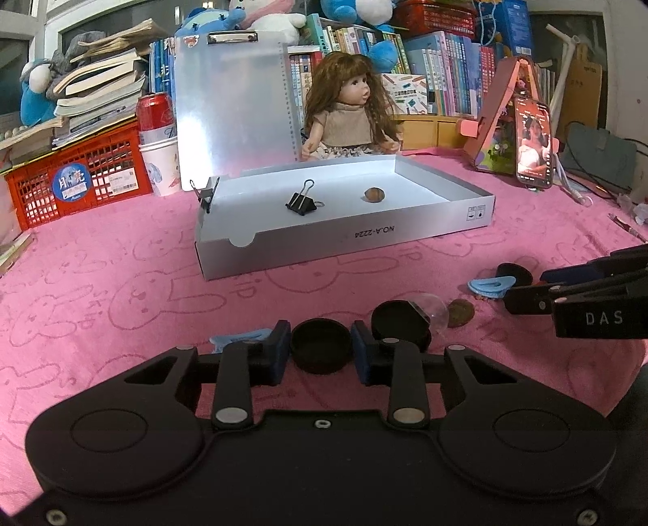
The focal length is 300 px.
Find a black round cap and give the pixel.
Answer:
(320, 344)

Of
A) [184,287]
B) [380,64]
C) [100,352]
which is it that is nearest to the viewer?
[100,352]

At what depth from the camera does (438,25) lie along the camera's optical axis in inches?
21.80

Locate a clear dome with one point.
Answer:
[435, 312]

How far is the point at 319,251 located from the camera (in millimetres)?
248

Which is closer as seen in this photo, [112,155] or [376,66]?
[112,155]

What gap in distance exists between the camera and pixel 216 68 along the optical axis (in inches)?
18.02

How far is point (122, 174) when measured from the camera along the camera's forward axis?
1.550 feet

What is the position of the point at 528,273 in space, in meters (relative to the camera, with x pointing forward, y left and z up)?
(0.206, -0.169, -0.015)

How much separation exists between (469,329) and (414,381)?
0.121 meters

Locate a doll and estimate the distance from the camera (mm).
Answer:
(348, 117), 510 mm

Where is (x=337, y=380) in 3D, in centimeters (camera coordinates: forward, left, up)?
(14.8, -0.8, -6.6)

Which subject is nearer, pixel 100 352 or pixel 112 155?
pixel 100 352

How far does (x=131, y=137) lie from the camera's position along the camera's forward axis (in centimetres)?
44.4

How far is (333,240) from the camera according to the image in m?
0.247

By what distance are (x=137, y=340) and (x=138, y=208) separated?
33.4 cm

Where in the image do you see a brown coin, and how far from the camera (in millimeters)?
(459,312), 174 millimeters

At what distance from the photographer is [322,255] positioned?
251 millimetres

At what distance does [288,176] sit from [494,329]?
348 mm

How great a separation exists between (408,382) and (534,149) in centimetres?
53.0

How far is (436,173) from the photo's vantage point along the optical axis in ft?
1.246
